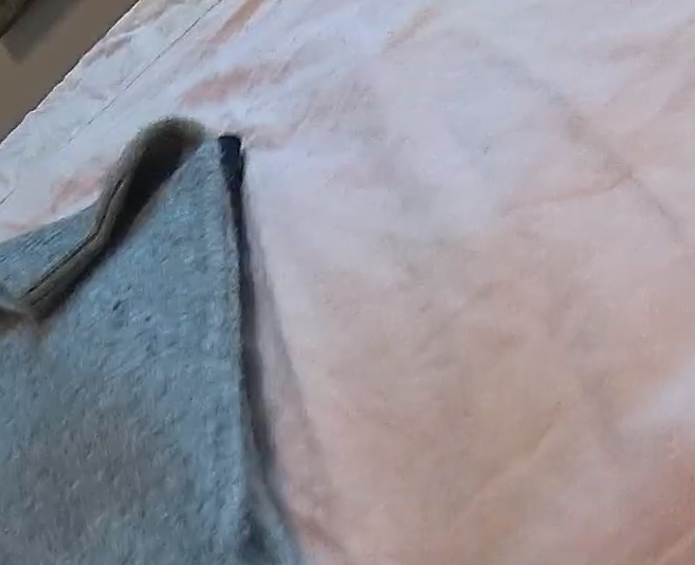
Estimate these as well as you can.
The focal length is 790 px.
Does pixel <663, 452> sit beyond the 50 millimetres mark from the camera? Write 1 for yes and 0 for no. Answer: 1
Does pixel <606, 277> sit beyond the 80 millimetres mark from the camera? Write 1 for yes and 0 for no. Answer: 1
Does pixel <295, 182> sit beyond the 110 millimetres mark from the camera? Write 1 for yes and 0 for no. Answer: 1
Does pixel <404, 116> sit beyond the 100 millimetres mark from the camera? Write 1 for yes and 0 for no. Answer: 1
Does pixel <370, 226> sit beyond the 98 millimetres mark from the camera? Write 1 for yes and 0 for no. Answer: 1
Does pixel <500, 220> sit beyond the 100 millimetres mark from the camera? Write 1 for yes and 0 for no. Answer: 1
